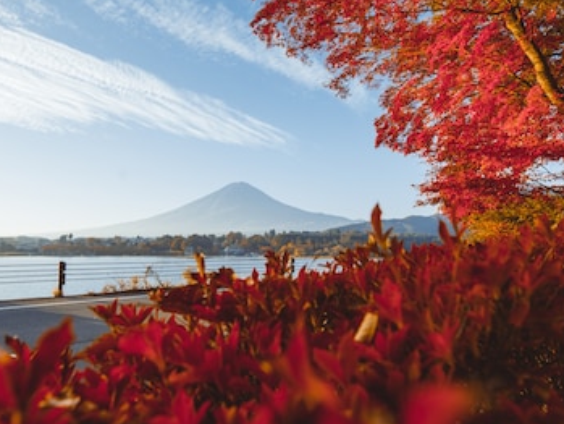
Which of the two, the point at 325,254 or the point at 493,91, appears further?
the point at 493,91

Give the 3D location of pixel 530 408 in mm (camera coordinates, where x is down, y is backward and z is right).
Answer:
(329, -854, 413)

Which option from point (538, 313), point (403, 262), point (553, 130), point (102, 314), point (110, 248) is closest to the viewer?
point (538, 313)

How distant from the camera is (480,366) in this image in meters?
0.98

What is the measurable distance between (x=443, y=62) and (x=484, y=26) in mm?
801

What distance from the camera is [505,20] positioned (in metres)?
7.50

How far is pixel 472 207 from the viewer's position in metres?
7.41

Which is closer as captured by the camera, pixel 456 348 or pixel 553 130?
pixel 456 348

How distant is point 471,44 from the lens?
8196mm

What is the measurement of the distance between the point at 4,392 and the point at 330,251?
160 centimetres

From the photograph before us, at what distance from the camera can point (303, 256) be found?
188 centimetres

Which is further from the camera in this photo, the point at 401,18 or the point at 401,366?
the point at 401,18

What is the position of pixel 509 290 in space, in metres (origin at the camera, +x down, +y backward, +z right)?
(0.16, -1.06, 0.48)

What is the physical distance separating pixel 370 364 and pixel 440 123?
729cm

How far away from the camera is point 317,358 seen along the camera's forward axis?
0.70 metres

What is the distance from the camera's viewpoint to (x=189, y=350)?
0.87 metres

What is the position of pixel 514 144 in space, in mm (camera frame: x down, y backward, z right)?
(-872, -6405, 2961)

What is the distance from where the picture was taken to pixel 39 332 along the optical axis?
657cm

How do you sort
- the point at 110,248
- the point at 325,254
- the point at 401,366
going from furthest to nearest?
the point at 110,248 > the point at 325,254 > the point at 401,366

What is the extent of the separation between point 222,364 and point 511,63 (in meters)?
8.21

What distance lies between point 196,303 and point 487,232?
8356 mm

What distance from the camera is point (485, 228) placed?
29.7 ft

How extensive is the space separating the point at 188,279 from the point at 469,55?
23.2 feet
